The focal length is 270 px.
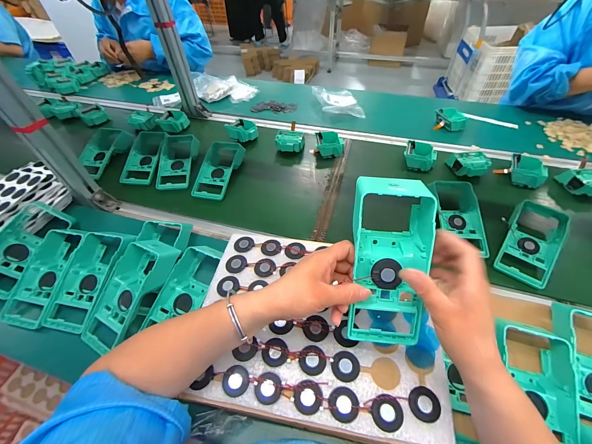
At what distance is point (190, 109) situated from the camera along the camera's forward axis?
938 millimetres

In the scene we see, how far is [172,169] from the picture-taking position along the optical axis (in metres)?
0.72

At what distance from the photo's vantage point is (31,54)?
183.8 cm

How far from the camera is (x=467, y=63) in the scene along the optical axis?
7.102ft

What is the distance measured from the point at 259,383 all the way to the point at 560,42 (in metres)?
1.21

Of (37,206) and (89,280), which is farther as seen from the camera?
(37,206)

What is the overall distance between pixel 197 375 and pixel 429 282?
281mm

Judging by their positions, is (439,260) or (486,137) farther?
(486,137)

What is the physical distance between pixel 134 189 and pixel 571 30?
1.32m

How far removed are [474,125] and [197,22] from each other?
1221 mm

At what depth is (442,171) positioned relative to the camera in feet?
2.38

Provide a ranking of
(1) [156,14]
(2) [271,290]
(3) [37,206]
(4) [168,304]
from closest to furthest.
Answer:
(2) [271,290] → (4) [168,304] → (3) [37,206] → (1) [156,14]

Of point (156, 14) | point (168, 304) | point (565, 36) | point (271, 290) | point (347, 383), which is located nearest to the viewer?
point (271, 290)

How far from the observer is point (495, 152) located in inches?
27.71

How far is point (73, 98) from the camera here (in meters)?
1.09

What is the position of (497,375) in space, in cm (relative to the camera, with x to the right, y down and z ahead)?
(18.3, 13.9, 24.7)

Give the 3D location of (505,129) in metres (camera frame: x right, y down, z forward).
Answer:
(0.653, -0.291, 0.847)

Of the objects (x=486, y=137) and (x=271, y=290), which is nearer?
(x=271, y=290)

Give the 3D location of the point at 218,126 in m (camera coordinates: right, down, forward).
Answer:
(-0.311, -0.382, 1.067)

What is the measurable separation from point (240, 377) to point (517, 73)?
1.22 m

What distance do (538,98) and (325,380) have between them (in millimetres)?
1091

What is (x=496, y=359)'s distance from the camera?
24.8 cm

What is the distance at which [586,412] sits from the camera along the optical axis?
13.89 inches
